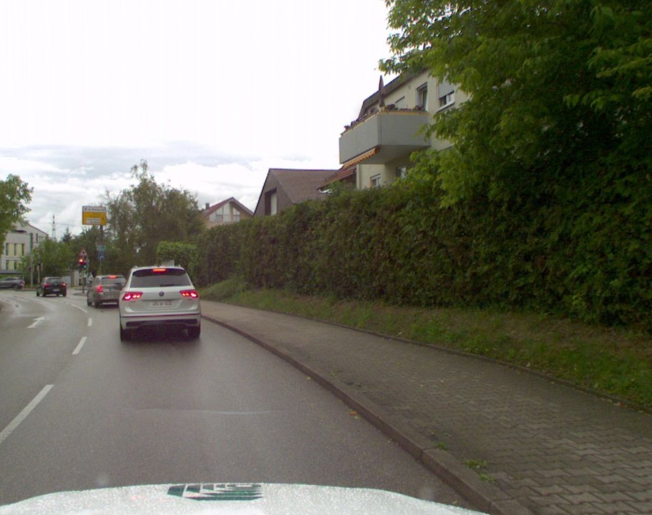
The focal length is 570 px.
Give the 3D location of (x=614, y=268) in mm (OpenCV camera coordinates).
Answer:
(3187, 131, 7454)

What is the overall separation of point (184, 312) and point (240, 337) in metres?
1.40

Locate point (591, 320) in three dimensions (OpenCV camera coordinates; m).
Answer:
(3.22, 0.81, 8.13)

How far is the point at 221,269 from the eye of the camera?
93.6 feet

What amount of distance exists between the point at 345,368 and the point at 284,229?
10881 mm

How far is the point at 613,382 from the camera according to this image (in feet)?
21.5

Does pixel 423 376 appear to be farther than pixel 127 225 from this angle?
No

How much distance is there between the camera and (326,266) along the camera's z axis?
15.5 m

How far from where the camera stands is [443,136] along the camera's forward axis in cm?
977

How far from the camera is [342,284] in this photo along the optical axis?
49.8 ft

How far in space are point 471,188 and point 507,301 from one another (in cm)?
184

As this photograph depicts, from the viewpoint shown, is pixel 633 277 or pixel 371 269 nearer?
pixel 633 277

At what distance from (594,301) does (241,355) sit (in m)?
5.27

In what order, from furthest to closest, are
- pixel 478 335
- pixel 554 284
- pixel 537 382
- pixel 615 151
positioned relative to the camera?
pixel 478 335 → pixel 554 284 → pixel 615 151 → pixel 537 382

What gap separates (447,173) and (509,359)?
9.35 feet

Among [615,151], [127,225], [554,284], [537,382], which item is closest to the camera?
[537,382]

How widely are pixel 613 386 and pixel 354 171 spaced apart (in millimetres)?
24005

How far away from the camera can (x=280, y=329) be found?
12851mm

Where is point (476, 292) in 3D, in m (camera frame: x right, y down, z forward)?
(2.34, 0.58, 10.15)

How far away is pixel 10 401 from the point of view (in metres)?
6.21

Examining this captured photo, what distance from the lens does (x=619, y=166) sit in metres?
7.29

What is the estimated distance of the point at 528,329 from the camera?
28.9 feet
